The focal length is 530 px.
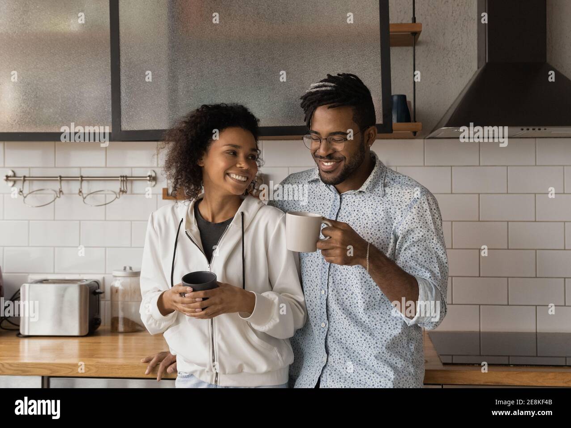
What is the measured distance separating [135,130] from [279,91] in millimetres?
588

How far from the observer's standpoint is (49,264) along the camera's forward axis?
7.98 feet

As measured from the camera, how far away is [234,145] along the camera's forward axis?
1.49 m

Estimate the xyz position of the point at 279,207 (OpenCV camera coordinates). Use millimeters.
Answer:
(-18, -20, 1635)

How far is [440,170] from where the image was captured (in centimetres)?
230

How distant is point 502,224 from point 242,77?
126 centimetres

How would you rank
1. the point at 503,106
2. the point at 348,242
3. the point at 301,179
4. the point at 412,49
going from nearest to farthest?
the point at 348,242
the point at 301,179
the point at 503,106
the point at 412,49

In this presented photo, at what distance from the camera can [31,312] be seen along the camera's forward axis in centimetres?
215

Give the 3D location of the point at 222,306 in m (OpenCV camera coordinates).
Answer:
(-0.16, 0.23, 1.31)

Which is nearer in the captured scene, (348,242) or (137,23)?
(348,242)

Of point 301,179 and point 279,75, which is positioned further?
point 279,75

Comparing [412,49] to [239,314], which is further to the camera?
[412,49]

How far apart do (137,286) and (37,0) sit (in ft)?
4.11

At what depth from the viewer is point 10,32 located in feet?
7.25

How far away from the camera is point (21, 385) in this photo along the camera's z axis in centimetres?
180

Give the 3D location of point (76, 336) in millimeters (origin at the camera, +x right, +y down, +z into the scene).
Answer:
(-834, 489, 2134)

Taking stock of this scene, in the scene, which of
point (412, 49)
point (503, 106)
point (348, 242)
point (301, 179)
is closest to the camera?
point (348, 242)

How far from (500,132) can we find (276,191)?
0.94 metres

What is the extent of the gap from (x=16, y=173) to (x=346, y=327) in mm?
1772

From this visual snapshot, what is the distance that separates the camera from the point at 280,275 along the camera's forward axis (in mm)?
1485

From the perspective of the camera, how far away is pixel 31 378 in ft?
5.93

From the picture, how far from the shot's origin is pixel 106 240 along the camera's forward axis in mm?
2415

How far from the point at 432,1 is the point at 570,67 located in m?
0.64
